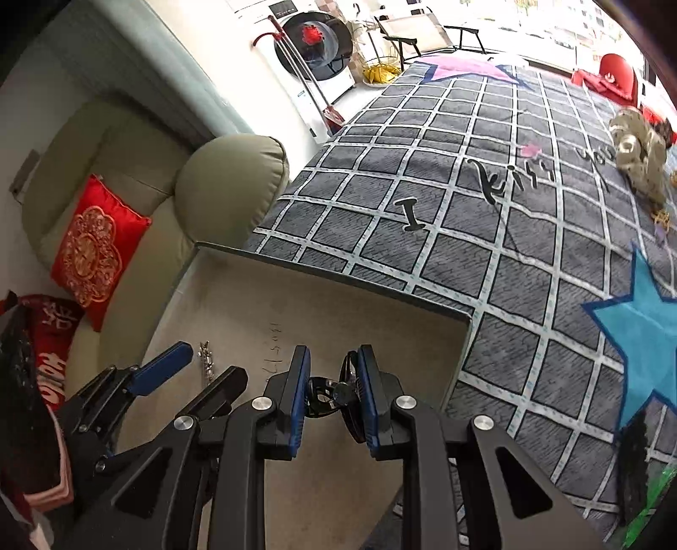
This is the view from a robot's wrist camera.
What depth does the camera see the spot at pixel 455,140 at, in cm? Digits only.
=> 18.0
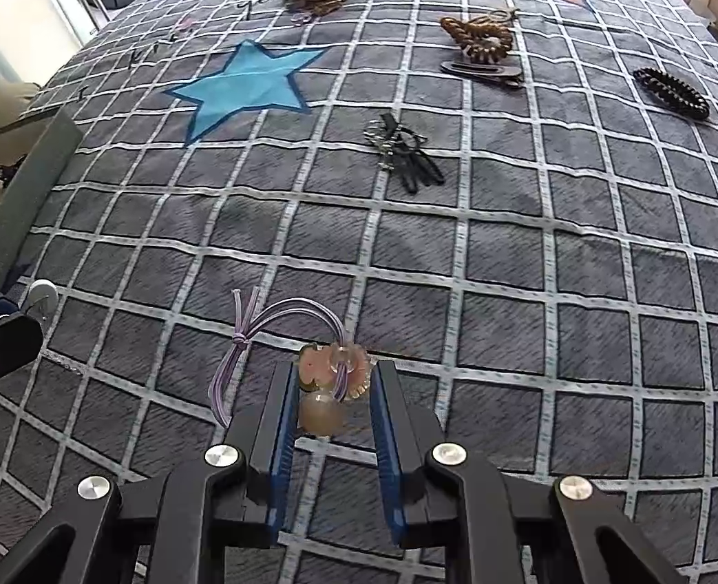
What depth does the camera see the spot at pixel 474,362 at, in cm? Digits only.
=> 16.4
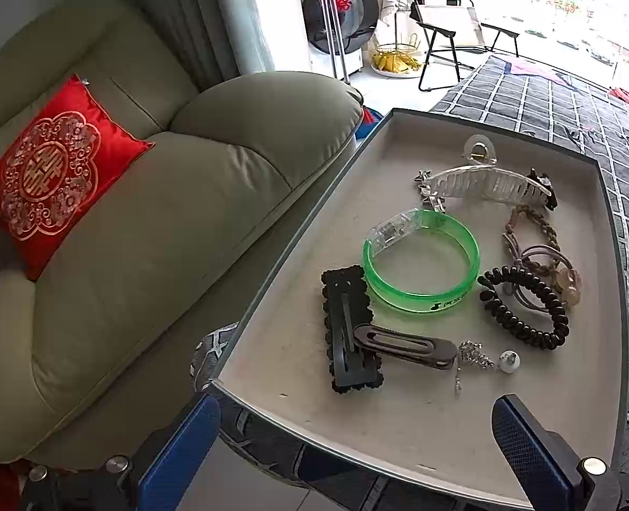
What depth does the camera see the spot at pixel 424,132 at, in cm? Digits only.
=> 28.8
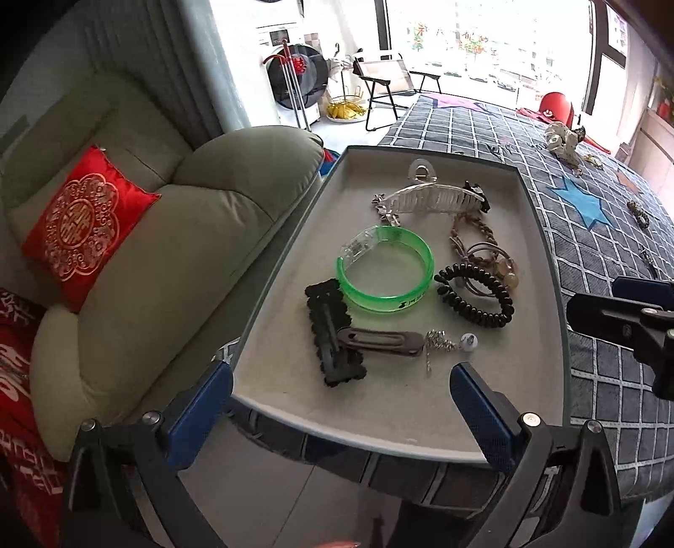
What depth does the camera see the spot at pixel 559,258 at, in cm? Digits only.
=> 19.2
